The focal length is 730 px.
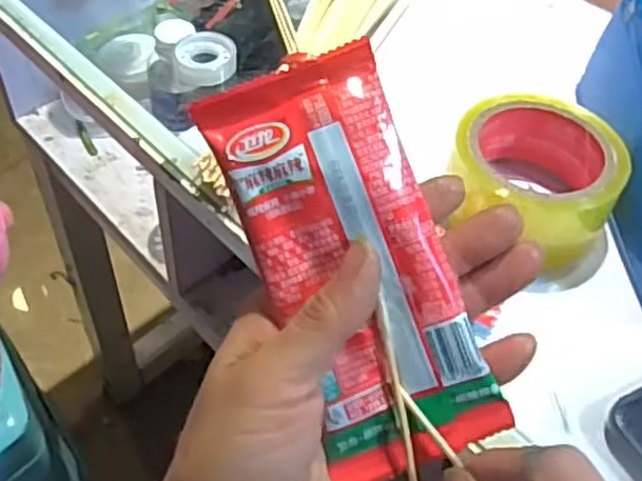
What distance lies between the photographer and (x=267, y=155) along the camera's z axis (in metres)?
0.237

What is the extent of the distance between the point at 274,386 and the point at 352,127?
8.5 centimetres

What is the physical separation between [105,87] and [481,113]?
28.2 cm

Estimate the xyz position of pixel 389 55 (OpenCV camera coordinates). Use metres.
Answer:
(0.059, -0.162, 0.634)

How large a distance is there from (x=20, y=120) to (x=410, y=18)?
16.58 inches

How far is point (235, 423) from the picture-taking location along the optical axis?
8.93 inches

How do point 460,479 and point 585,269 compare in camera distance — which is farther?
point 585,269

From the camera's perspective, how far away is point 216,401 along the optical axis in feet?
0.775

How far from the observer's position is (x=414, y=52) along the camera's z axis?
25.21 inches

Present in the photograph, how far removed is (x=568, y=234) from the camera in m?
0.472

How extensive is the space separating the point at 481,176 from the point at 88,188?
0.403 m

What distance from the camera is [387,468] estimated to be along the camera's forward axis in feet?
0.857

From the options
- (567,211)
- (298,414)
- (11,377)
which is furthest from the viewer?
(11,377)

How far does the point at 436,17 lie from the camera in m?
0.646

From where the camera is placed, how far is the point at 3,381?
74.2 centimetres

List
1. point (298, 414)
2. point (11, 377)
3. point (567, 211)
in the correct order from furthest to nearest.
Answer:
point (11, 377) > point (567, 211) > point (298, 414)

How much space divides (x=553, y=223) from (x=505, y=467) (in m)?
0.256

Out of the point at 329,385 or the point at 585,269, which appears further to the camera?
the point at 585,269

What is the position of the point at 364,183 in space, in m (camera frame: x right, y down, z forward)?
(0.013, -0.019, 0.240)

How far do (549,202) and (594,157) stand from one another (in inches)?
2.26

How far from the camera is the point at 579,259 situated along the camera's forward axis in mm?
483

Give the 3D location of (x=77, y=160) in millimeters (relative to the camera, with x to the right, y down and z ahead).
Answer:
(-249, -82, 722)

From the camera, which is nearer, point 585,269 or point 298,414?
point 298,414
